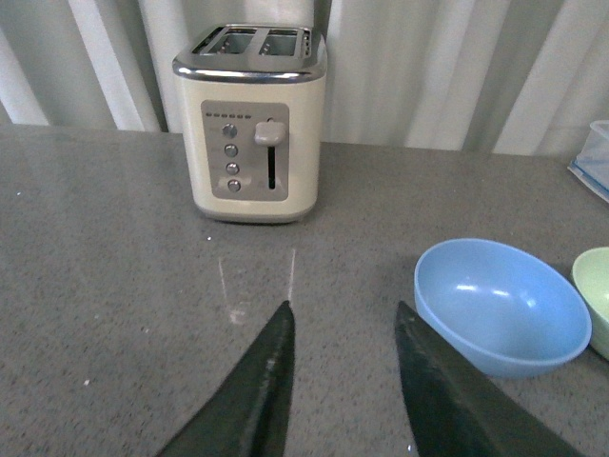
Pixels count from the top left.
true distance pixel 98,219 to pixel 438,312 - 41.1 cm
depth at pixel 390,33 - 55.3 cm
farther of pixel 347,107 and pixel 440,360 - Pixel 347,107
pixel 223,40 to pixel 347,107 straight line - 23.5 cm
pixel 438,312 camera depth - 35.1 cm
